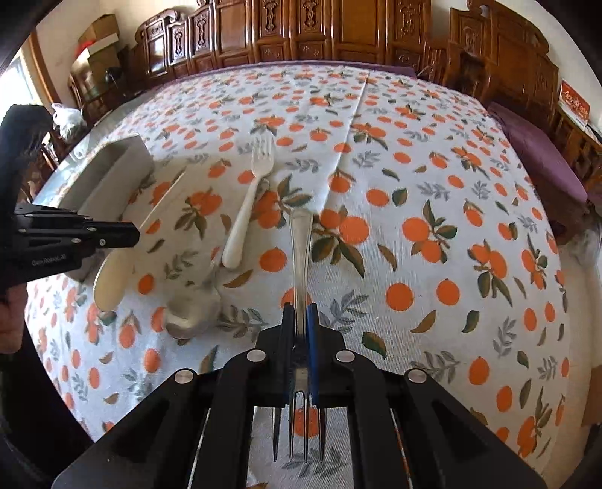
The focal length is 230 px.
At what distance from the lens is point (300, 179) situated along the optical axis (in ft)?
0.721

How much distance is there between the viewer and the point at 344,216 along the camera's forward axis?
19.2cm

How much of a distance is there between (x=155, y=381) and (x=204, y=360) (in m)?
0.050

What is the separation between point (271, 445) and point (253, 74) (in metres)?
0.698

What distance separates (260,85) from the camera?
395 millimetres

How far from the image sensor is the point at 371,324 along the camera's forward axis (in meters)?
0.145

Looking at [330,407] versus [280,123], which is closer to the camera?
[330,407]

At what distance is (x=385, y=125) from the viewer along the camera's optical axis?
0.883ft

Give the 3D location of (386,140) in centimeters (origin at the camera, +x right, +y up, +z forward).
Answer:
(10.7, 14.0, 24.9)

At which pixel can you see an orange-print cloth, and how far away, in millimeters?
(414, 187), 204 millimeters

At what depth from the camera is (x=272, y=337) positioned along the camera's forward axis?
0.311 feet

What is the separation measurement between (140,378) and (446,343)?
23.2 centimetres

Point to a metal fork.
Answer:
(301, 256)

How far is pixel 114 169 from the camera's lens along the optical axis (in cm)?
20.1

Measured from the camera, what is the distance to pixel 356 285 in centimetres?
16.0

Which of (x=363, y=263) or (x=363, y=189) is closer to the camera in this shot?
(x=363, y=263)

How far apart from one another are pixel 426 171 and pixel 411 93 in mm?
274

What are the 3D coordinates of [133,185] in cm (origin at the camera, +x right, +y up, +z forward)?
(-22.2, 9.1, 24.2)

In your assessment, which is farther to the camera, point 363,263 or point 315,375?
point 363,263
